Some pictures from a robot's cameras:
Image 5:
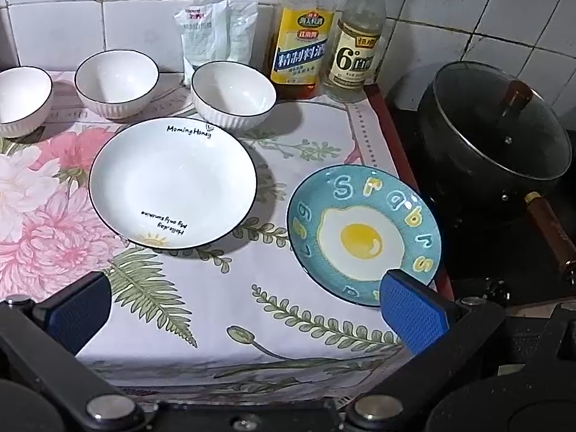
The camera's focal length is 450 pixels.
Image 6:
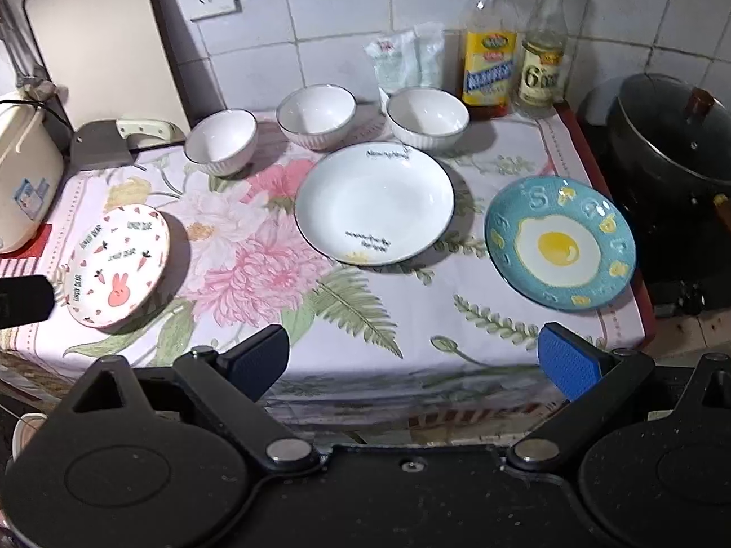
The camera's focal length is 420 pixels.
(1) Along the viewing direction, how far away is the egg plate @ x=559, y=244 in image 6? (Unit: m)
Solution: 0.514 m
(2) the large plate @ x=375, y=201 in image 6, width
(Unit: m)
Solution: 0.204 m
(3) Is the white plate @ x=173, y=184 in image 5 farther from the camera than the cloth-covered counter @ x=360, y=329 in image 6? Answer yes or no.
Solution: yes
